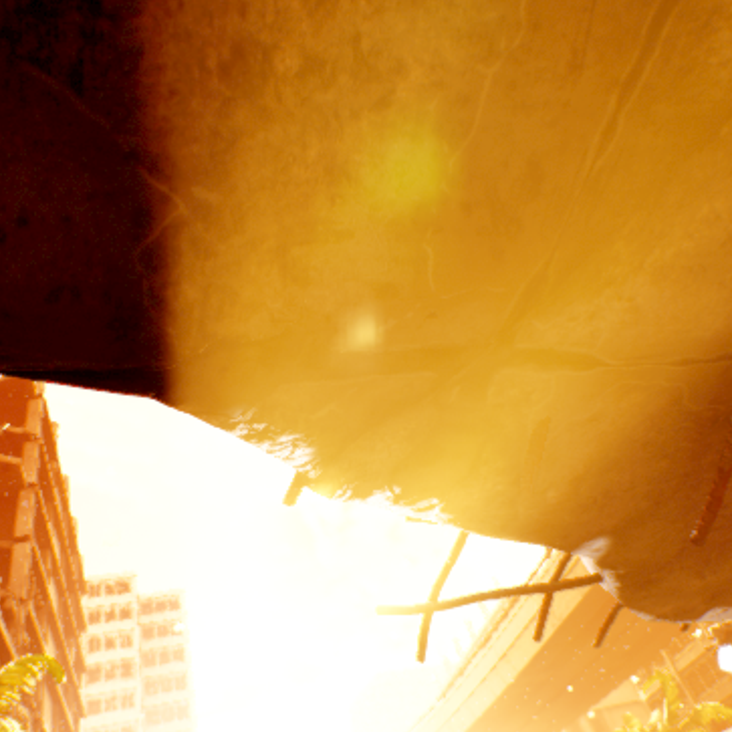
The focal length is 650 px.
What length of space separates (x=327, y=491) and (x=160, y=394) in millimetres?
530

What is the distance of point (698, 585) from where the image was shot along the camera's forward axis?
2.72m

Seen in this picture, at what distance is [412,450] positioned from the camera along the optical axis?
1639mm

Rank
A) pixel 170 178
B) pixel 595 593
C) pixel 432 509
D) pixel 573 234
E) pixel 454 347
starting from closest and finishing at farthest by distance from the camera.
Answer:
pixel 170 178
pixel 573 234
pixel 454 347
pixel 432 509
pixel 595 593

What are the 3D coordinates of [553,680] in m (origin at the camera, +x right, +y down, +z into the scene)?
(12.91, 21.90, 43.27)

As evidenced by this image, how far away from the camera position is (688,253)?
1356mm

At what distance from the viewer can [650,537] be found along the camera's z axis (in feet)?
7.40

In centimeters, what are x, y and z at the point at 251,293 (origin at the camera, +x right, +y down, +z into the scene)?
(-21, -13, 119)

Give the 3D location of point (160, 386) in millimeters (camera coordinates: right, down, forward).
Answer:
(-399, 44, 1231)

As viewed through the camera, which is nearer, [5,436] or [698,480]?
[698,480]

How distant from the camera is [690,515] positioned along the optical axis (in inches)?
87.3

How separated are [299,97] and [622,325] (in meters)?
0.86

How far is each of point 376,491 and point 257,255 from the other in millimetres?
789

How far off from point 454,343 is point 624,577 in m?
1.61

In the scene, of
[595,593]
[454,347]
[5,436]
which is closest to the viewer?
[454,347]

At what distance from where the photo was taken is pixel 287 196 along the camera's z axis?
1.10m

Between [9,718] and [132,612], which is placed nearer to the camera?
[9,718]

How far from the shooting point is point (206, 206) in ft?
3.41

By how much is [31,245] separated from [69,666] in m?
42.3

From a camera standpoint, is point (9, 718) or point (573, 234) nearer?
point (573, 234)

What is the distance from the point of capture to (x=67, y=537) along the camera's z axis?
1534 inches

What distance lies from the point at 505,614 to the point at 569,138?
44355 mm

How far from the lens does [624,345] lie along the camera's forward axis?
4.94 feet
